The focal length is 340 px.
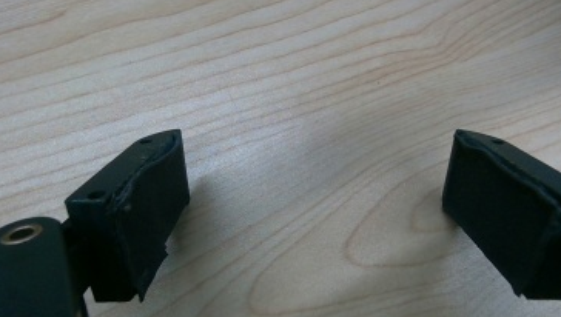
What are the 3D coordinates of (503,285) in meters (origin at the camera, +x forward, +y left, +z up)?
(0.095, -0.065, -0.037)

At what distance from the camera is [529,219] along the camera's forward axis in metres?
0.066

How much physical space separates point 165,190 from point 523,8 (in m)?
0.157

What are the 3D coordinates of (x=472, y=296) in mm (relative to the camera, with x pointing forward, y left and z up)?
(94, -56, -40)

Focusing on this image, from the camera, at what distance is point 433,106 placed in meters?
0.118

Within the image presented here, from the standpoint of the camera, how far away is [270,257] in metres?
0.099

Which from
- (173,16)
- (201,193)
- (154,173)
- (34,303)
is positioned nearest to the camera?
(34,303)

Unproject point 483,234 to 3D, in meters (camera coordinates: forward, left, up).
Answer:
(0.080, -0.050, -0.019)

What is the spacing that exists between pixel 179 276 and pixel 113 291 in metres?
0.029

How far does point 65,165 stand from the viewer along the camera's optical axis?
4.41 inches

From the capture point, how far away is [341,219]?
0.339 feet

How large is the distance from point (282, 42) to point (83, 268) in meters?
0.101

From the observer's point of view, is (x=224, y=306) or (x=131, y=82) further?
(x=131, y=82)

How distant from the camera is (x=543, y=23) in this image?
0.132 metres

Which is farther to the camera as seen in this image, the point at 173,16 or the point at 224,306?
the point at 173,16

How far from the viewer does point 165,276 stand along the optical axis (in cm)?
9.8

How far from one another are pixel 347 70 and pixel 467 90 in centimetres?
4.5

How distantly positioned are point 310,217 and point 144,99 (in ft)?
0.238

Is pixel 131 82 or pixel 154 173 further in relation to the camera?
pixel 131 82

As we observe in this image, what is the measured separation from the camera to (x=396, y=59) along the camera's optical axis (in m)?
0.127

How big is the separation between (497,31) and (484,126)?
0.153ft

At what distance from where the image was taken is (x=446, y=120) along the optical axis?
0.115 metres

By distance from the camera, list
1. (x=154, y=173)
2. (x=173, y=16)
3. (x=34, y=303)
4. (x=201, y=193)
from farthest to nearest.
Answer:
(x=173, y=16)
(x=201, y=193)
(x=154, y=173)
(x=34, y=303)
